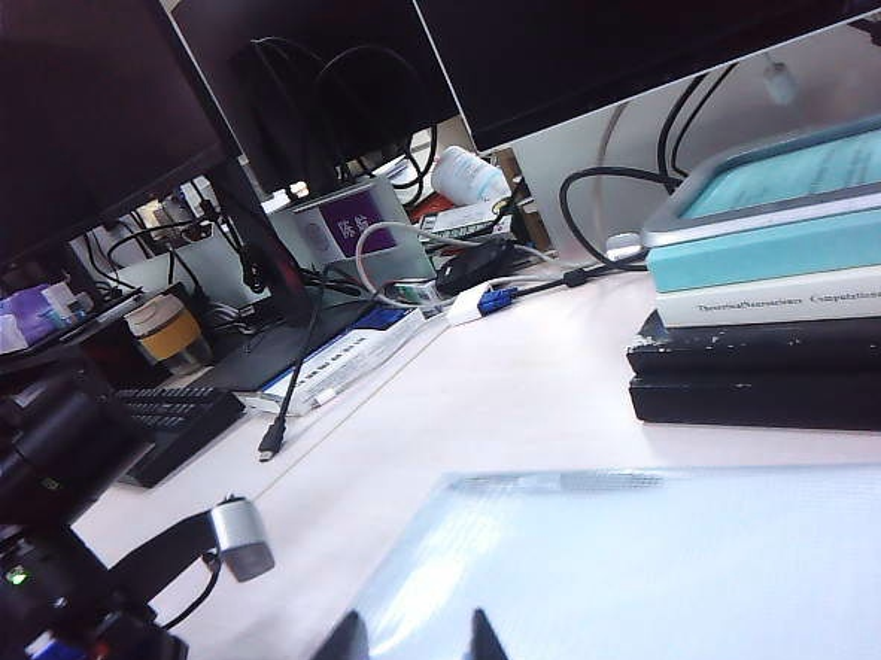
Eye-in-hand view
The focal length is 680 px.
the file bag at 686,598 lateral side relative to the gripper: Right.
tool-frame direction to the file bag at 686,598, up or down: Down.
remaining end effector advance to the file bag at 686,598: 14.1 cm.
